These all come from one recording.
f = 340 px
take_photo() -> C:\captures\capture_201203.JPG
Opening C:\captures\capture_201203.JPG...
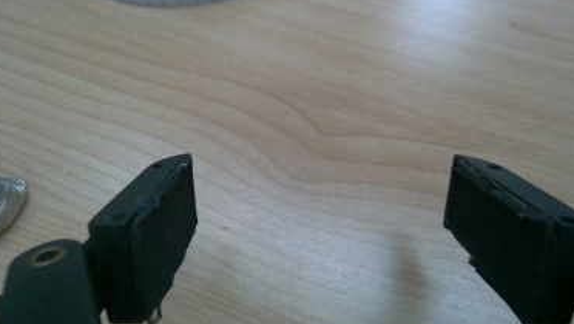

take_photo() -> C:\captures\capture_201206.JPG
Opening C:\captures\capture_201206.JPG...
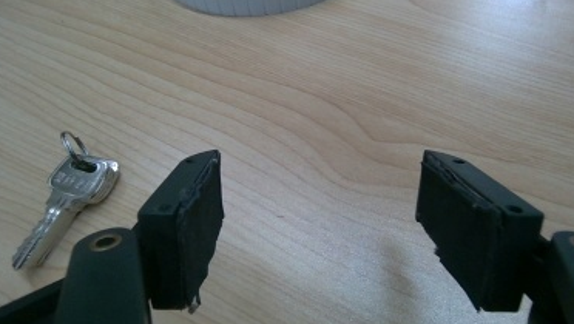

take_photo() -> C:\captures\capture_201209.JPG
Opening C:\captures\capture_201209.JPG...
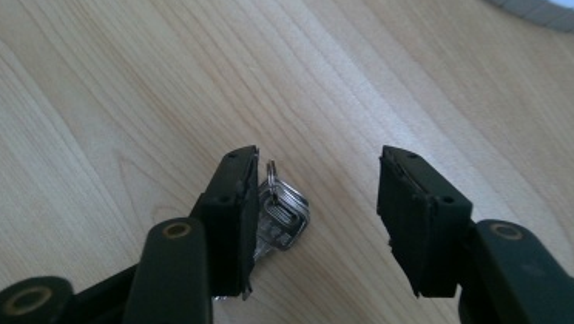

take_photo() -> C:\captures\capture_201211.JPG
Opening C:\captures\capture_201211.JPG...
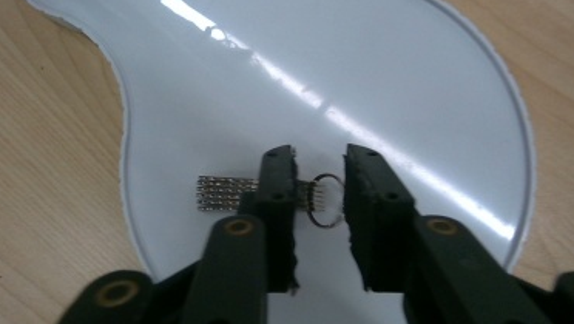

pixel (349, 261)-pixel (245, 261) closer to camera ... pixel (245, 261)
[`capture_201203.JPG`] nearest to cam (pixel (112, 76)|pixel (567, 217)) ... pixel (567, 217)
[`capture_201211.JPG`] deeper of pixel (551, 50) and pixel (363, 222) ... pixel (551, 50)
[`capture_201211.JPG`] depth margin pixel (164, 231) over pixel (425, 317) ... 0.08 m
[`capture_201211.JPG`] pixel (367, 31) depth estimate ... 0.14 m
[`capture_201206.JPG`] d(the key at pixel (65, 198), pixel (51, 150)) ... 0.04 m
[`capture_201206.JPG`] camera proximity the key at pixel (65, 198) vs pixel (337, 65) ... the key at pixel (65, 198)
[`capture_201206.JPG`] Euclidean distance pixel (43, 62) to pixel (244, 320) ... 0.21 m
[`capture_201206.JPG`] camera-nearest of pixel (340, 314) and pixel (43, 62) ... pixel (340, 314)
